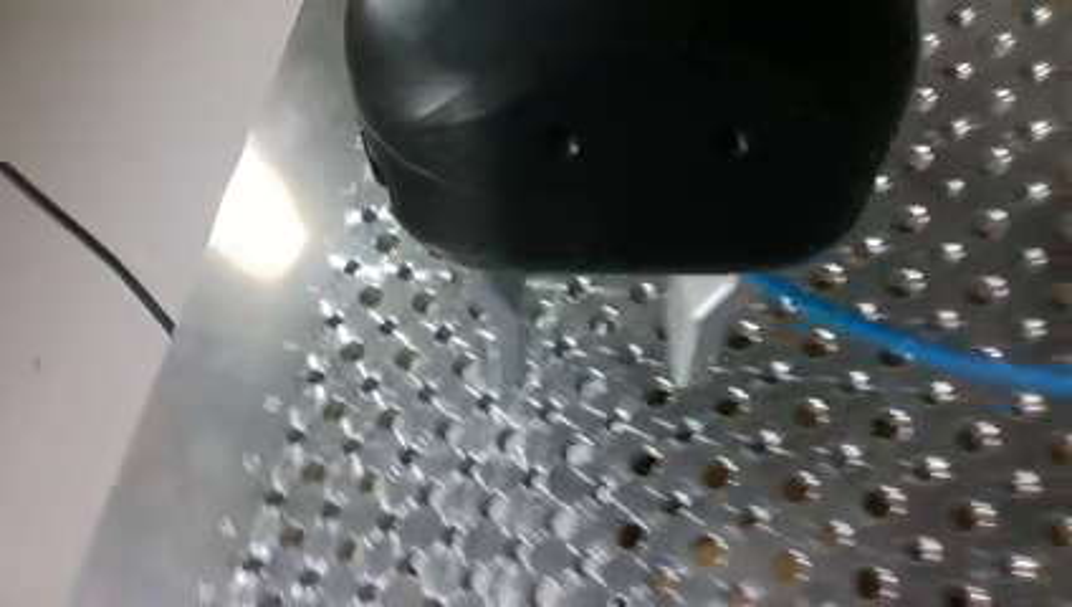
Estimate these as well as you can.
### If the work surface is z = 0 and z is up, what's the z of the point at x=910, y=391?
Measured up from the work surface, the point at x=910, y=391 is at 0 mm.

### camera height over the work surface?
The camera is 217 mm above the work surface.

